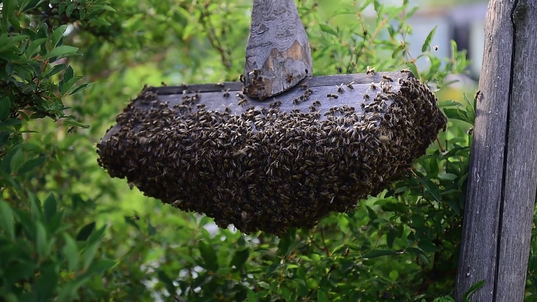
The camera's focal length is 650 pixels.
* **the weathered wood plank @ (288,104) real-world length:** 16.7 in
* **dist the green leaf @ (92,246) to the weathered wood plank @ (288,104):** 13.4 in
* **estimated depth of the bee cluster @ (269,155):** 32.1 in
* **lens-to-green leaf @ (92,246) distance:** 25.3 in
